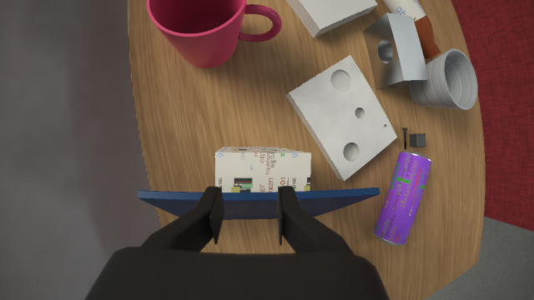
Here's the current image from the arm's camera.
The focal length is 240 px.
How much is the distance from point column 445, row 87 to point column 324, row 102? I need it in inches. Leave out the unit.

6.6

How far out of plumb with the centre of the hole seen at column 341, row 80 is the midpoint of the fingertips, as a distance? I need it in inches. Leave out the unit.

6.7

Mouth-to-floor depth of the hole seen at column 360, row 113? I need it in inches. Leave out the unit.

0.4

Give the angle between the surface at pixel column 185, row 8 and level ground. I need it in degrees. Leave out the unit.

86

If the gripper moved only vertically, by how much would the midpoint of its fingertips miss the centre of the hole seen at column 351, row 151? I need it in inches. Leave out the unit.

5.7

